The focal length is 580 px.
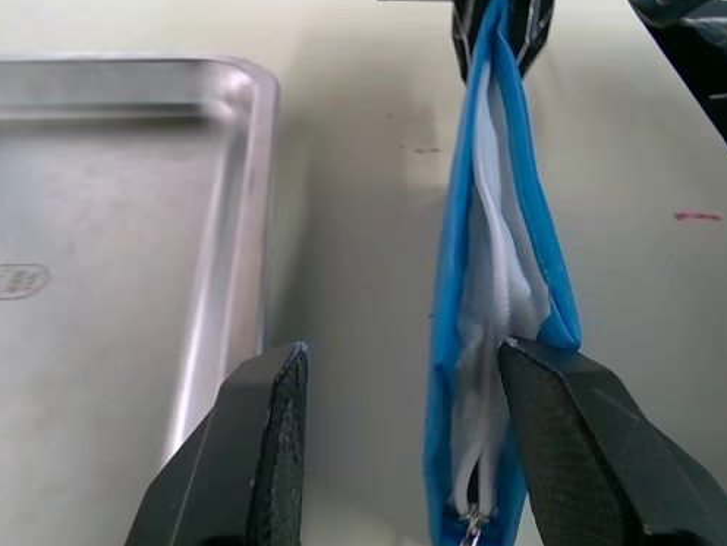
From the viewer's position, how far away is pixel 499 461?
0.378ft

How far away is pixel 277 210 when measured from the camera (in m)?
0.252

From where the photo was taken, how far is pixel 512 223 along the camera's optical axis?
0.116 m

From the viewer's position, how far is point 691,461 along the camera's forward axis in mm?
64

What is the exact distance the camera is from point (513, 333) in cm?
10.8

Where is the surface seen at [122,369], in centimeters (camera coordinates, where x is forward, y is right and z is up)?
(19.2, -8.2, -3.3)

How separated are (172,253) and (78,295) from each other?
39mm

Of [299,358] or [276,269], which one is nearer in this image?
[299,358]

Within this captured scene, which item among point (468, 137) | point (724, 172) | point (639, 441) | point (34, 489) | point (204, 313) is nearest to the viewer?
point (639, 441)

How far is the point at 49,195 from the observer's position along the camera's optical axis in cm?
26.6

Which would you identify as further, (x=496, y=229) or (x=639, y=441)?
(x=496, y=229)

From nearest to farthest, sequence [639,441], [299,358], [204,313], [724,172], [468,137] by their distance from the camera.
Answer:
[639,441], [299,358], [468,137], [204,313], [724,172]

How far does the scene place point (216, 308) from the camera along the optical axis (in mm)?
208

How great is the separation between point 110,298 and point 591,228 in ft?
0.651

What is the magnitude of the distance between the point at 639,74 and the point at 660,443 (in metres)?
0.351

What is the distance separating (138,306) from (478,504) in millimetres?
147

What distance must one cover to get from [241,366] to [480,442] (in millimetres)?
55

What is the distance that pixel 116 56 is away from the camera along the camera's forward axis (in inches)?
12.43

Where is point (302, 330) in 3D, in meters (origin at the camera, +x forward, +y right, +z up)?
(0.202, -0.021, -0.020)

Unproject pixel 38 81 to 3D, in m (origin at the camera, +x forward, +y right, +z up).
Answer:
(0.317, -0.180, 0.106)

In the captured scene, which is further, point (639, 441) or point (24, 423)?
point (24, 423)

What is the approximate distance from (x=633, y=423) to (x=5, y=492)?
0.170 metres

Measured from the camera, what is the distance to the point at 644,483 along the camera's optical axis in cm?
6.1
